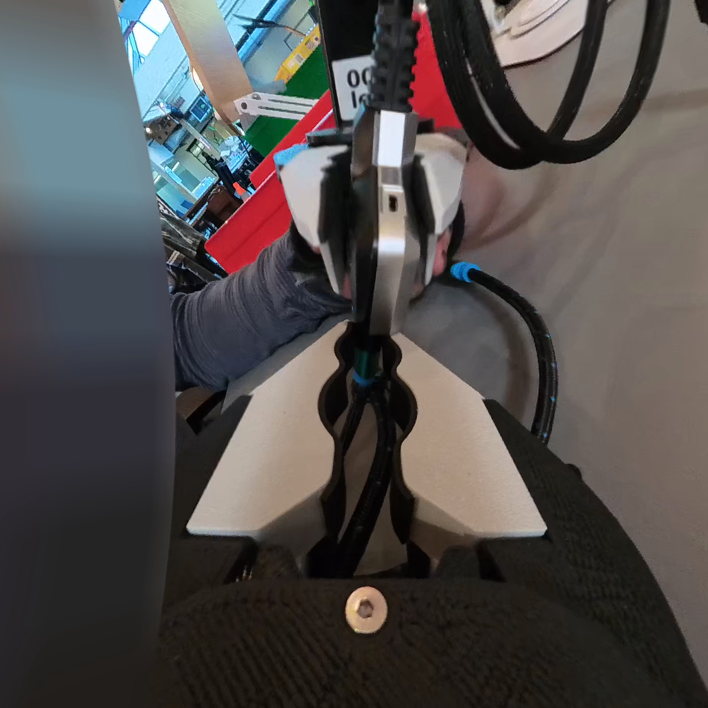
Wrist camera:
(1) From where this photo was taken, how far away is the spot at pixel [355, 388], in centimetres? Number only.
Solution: 14.2
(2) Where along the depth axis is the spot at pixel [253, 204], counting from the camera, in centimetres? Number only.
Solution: 35.2
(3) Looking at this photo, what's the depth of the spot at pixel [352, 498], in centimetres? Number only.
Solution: 18.5
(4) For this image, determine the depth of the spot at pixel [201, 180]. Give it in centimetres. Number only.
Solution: 472.1
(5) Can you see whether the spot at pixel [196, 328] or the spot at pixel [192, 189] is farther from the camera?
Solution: spot at pixel [192, 189]
